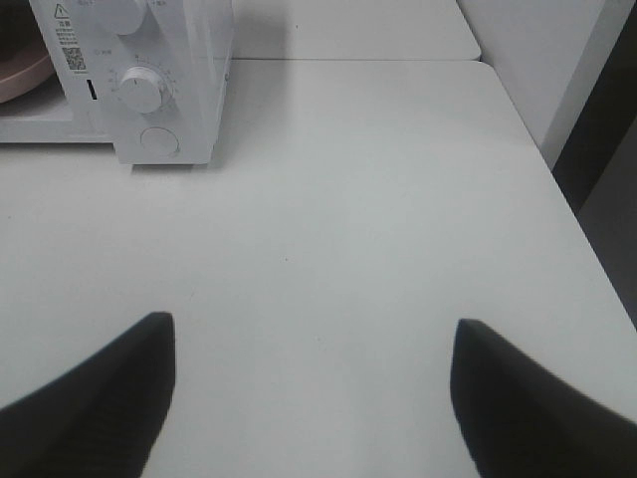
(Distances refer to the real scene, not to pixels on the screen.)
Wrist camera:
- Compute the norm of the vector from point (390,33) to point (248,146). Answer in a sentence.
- In the real scene, point (390,33) and point (248,146) are separated by 31.7 cm, point to point.
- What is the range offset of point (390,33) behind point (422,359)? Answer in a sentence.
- Point (390,33) sits deeper in the scene than point (422,359), by 35.5 cm.
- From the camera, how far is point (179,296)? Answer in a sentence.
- Along the camera's viewing axis, point (179,296) is 41.0 cm out.
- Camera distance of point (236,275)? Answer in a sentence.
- The camera is separated from point (236,275) by 42.5 cm.
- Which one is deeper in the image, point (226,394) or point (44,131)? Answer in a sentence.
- Of point (44,131) and point (226,394), the one with the larger depth is point (44,131).
